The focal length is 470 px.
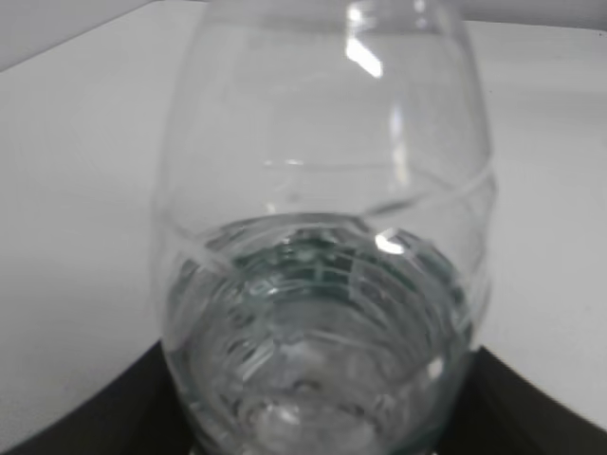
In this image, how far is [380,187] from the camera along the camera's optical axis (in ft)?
0.917

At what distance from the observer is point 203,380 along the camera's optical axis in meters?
0.114

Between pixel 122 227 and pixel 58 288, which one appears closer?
pixel 58 288

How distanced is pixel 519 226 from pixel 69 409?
0.223m

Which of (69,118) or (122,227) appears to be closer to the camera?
(122,227)

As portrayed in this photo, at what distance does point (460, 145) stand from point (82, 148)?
0.253 metres

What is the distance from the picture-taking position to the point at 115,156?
0.995ft

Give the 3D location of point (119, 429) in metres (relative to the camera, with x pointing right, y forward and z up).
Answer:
(-0.028, 0.072, -0.033)

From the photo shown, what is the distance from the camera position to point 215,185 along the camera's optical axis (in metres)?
0.280

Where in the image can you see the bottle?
(321, 246)

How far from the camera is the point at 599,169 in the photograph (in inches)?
11.58

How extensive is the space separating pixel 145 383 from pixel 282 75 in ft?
1.130

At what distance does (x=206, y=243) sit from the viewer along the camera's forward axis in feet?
0.757

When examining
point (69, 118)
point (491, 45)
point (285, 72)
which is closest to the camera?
point (69, 118)

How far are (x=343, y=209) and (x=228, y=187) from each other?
71 millimetres

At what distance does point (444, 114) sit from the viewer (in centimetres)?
35.3

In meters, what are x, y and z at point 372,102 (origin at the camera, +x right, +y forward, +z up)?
(0.054, 0.367, 0.086)

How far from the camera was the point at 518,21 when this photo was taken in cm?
54.5
